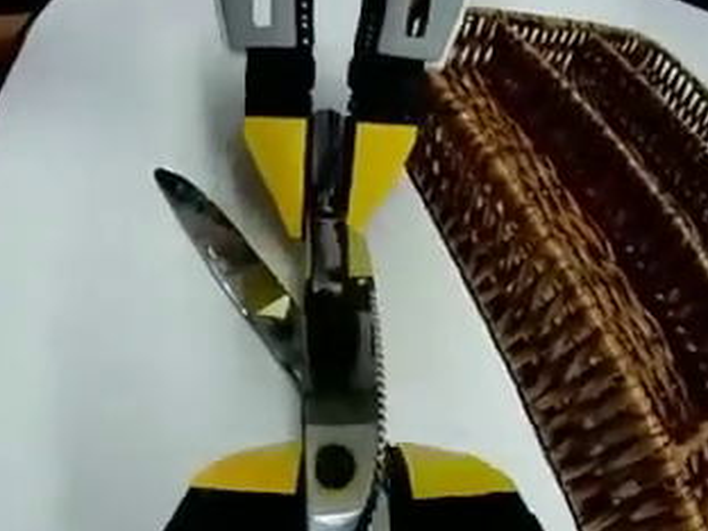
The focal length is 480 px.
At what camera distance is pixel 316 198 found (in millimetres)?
171

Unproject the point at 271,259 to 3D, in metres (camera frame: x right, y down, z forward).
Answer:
(-0.033, -0.002, 0.190)

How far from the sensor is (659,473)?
107 millimetres

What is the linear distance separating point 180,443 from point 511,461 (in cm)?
11.3

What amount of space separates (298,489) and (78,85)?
10.61 inches

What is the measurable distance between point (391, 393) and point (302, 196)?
76 millimetres

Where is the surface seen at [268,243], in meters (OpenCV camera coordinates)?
(-0.035, -0.009, 0.195)

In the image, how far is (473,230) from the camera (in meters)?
0.190

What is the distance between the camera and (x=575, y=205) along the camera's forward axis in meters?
0.231

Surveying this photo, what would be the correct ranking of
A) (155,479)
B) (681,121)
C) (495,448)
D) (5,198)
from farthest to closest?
1. (681,121)
2. (5,198)
3. (495,448)
4. (155,479)

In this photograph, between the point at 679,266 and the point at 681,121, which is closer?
the point at 679,266

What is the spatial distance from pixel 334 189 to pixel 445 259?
0.063 m

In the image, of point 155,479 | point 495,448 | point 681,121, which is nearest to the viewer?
point 155,479

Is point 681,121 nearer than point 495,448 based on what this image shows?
No

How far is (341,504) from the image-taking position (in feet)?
0.361

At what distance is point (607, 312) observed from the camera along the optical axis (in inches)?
7.59

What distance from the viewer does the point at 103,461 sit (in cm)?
13.1

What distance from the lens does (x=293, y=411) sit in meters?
0.155

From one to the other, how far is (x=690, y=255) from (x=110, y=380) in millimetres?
235

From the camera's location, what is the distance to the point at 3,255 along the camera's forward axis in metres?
0.168

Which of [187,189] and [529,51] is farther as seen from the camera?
[529,51]

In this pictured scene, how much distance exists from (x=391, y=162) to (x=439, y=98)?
58 millimetres

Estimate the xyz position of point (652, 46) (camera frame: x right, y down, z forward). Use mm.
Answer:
(243, -173, 304)
